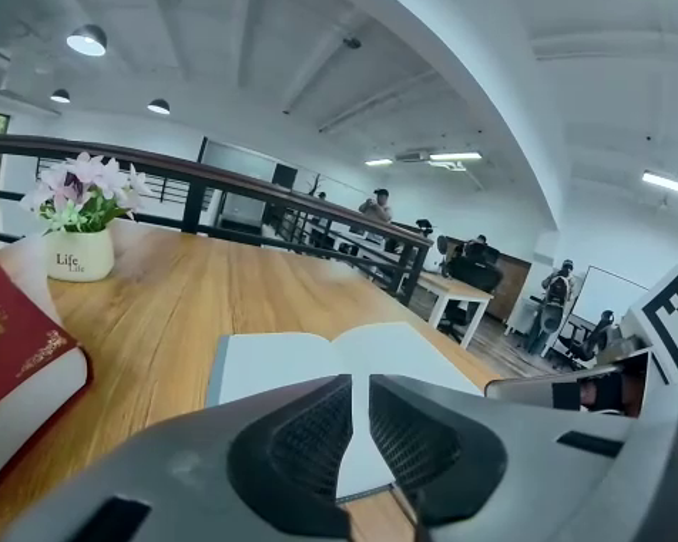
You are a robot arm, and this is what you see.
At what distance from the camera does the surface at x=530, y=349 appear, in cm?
252.6
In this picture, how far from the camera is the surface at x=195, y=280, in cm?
37.9
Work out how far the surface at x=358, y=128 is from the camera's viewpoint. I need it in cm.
490.8
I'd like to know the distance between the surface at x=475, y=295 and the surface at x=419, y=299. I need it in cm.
215.5
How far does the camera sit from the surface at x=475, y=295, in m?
1.543
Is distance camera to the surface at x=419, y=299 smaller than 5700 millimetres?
yes
